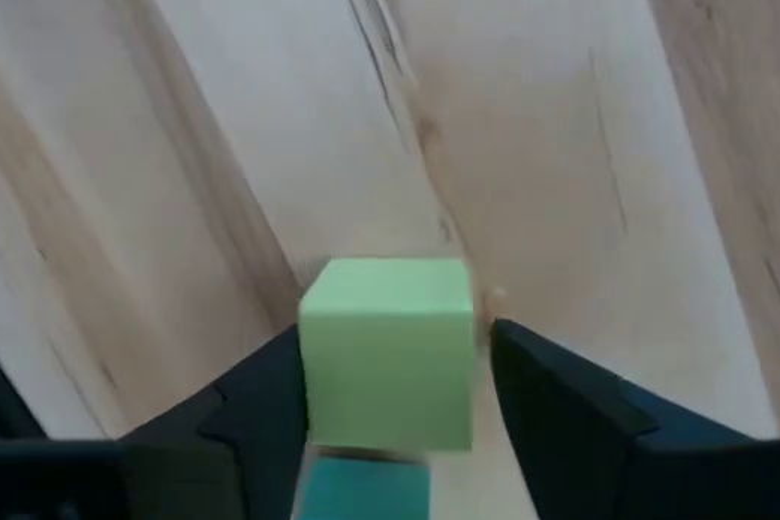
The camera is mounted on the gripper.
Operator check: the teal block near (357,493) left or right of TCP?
left

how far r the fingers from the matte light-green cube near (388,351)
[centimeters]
2.2

